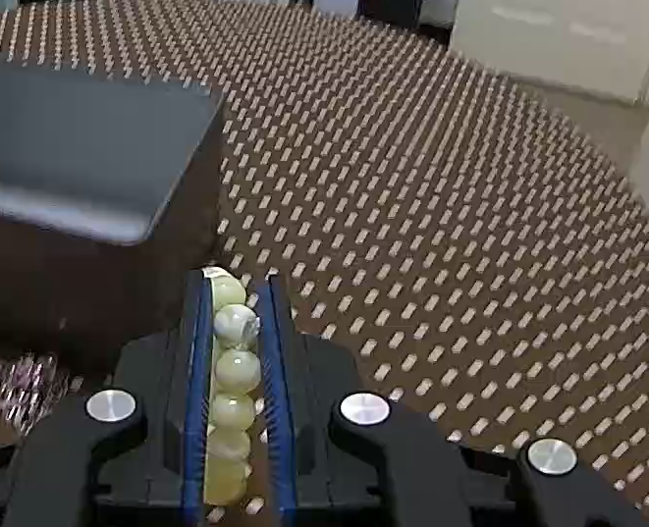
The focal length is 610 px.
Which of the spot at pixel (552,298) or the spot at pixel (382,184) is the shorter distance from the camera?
That would be the spot at pixel (552,298).

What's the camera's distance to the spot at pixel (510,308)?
Estimated at 25.5 cm.

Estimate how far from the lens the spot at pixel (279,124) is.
34.2 cm from the camera.

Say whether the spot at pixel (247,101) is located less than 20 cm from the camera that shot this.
nope

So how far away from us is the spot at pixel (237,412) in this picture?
Roughly 11.6 cm from the viewpoint.

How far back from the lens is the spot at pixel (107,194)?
Depth: 26.2 cm.

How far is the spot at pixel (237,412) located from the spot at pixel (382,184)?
approx 21.1 cm

